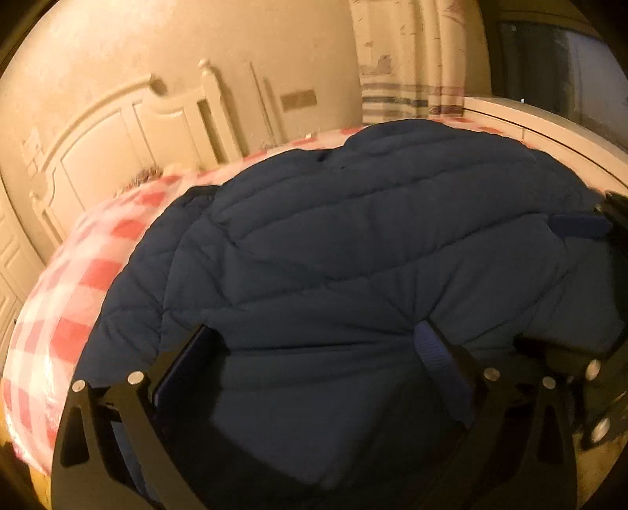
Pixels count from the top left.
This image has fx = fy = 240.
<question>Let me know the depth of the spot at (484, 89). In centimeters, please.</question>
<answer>62.7 cm</answer>
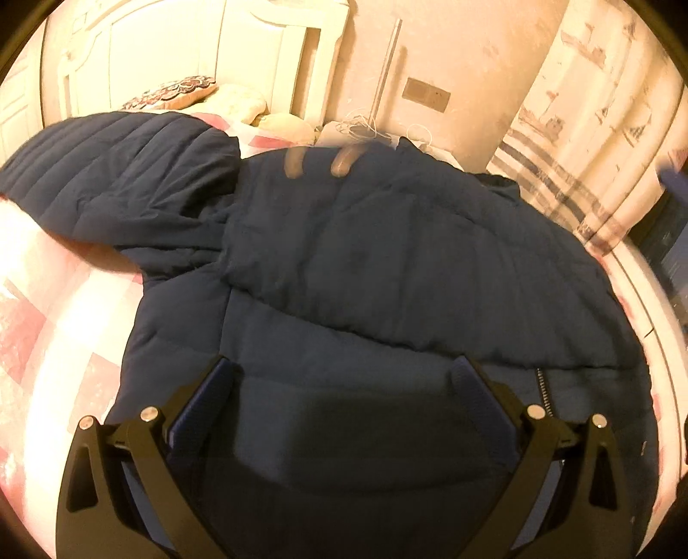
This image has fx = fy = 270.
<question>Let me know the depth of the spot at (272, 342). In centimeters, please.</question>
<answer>12.6 cm</answer>
